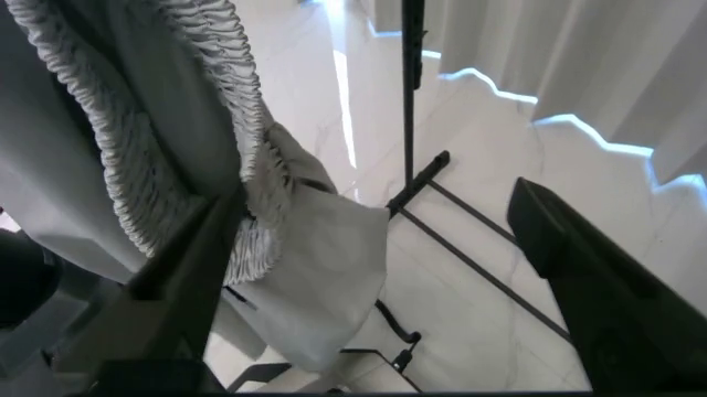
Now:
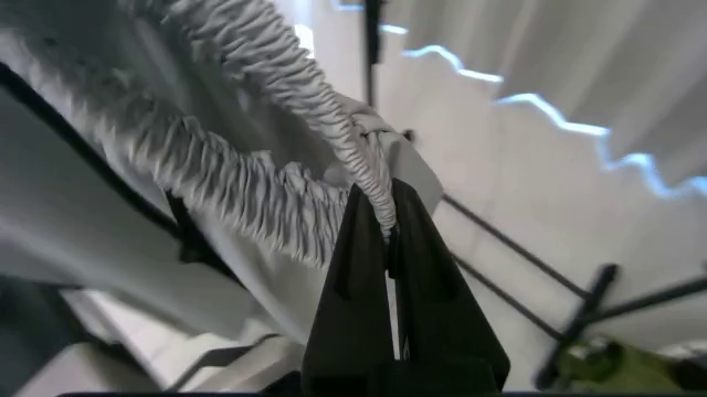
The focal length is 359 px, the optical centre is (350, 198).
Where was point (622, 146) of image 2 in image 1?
[671, 168]
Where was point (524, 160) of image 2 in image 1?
[564, 182]
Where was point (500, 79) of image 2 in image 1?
[537, 101]
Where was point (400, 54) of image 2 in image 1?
[436, 78]
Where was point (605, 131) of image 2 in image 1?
[653, 152]
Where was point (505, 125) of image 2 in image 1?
[544, 146]
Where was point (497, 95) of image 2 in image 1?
[534, 116]
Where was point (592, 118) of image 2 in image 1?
[637, 138]
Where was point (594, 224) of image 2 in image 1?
[643, 248]
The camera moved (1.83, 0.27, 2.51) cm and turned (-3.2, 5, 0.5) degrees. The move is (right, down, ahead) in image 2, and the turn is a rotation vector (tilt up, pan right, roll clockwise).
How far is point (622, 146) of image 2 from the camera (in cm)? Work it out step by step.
Same point in image 1: (671, 168)
Lens distortion: too large to triangulate
Estimated depth ~ 108.6 cm
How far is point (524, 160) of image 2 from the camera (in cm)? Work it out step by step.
Same point in image 1: (564, 182)
Lens distortion: small
Corrected for the turn = (564, 182) rotated by (3.2, -5, -0.5) degrees = (524, 161)
Disparity in y = 161 - 160 = 1 px, too small to triangulate
Estimated depth ~ 116.7 cm
